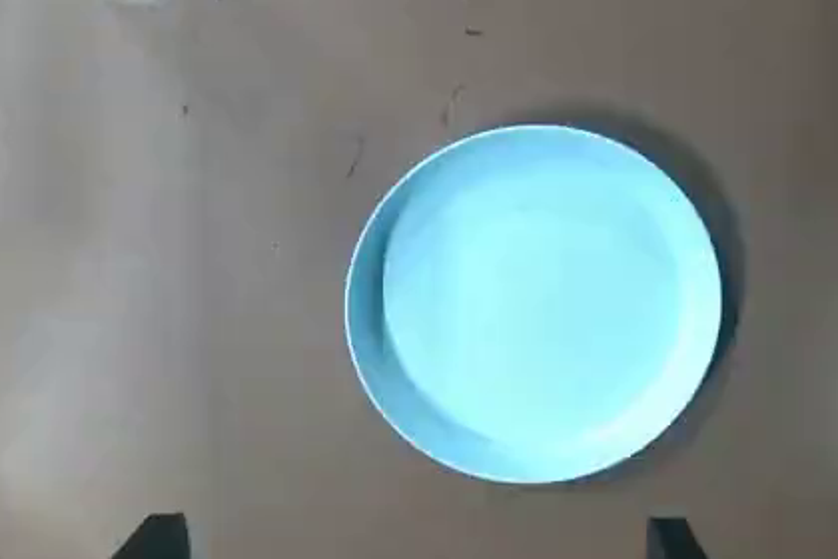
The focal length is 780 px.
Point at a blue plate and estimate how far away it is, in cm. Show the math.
Location: (531, 314)
Edge pixels: (346, 304), (721, 304)
Size in the image = 721 − 346 = 375 px
Real size ≈ 18.8 cm
Distance = focal length × real size / size in the image = 780 × 18.8 / 375 = 39.1 cm
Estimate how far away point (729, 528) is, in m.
0.433
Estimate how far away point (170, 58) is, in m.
0.369
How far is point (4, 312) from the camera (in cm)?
40.1
